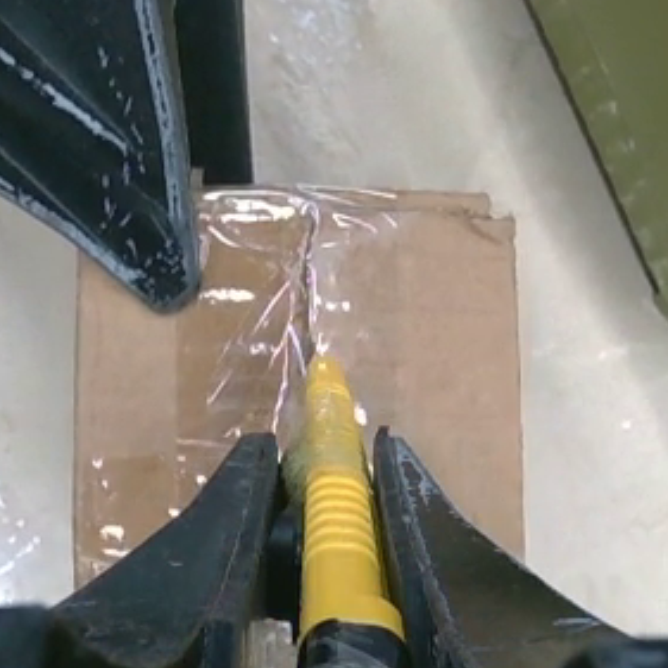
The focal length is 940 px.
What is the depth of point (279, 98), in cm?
44.2
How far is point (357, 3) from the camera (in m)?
0.453
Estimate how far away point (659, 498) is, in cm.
45.9
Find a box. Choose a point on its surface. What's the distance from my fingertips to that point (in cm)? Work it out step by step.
Where the fingertips would meet: at (326, 450), depth ~ 14.9 cm
Box: at (388, 281), depth ~ 21.4 cm
Ahead = object depth - fingertip depth = 21.4 - 14.9 = 6.5 cm
Right of the fingertips ~ 1.4 cm
Down from the fingertips ~ -3.1 cm
Straight-line distance = sqrt(ahead**2 + right**2 + down**2) = sqrt(6.5**2 + 1.4**2 + (-3.1)**2) = 7.3 cm
